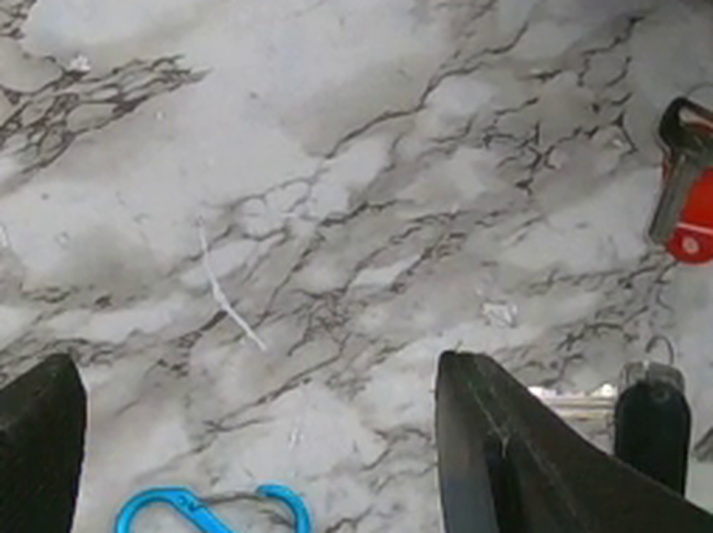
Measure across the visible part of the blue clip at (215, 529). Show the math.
Physical size ~ 5.2 cm
Edge pixels: (116, 532), (309, 527)
Apparent size = sqrt((309 - 116)**2 + (532 - 527)**2) = 193 px
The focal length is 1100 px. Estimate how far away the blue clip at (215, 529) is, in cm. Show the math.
Depth = focal length * physical size / apparent size = 1100 * 5.2 / 193 = 29.6 cm
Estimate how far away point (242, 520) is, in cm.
30.0
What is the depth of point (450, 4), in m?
0.36
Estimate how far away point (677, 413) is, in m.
0.32
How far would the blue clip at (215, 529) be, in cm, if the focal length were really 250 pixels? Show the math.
Depth = focal length * physical size / apparent size = 250 * 5.2 / 193 = 6.7 cm
